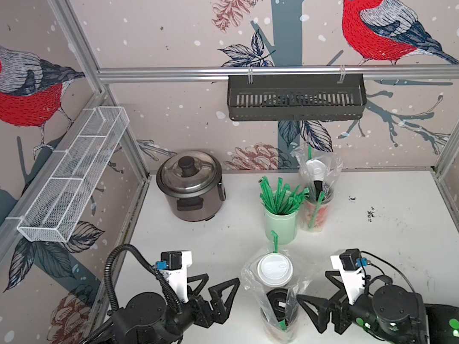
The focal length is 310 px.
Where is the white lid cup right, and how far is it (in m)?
(318, 168), 0.996 m
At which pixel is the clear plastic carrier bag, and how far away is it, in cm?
(319, 169), 99.2 cm
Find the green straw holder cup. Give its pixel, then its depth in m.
(285, 226), 0.924 m
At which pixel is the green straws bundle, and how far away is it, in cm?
(283, 200), 98.0 cm
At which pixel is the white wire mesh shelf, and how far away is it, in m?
(100, 127), 0.931 m
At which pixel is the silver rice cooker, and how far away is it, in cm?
(192, 185), 94.4 cm
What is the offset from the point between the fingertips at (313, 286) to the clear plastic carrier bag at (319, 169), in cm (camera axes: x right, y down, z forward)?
6.3, -27.3, 35.1
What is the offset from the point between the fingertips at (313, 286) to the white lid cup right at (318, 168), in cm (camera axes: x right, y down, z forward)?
5.8, -27.8, 35.5
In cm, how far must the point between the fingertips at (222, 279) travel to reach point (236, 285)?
5.2
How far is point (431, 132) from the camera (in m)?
1.16
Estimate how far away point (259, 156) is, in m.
1.24
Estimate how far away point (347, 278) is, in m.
0.55
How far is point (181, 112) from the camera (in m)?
1.08
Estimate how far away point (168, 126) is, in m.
1.12
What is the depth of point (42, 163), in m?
0.75
